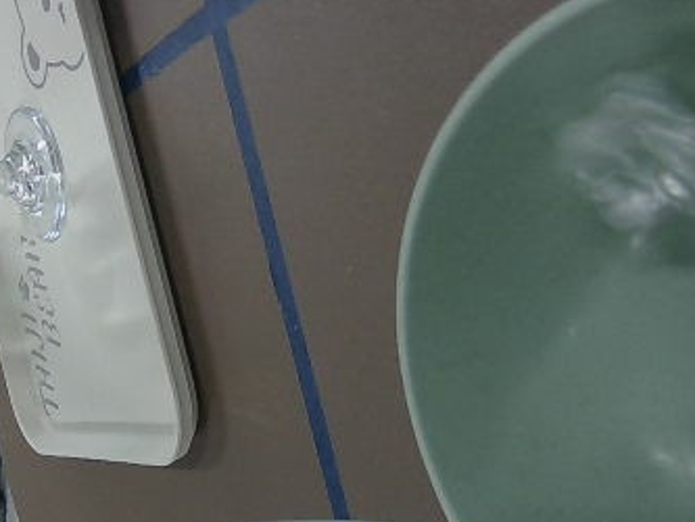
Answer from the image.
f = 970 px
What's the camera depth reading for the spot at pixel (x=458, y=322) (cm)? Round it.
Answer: 21cm.
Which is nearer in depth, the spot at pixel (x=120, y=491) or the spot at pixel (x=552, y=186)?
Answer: The spot at pixel (x=552, y=186).
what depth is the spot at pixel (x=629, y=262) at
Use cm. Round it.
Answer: 21cm.
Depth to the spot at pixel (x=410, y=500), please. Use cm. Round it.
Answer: 31cm.
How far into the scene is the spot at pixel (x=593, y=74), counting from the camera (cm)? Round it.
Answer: 18cm.
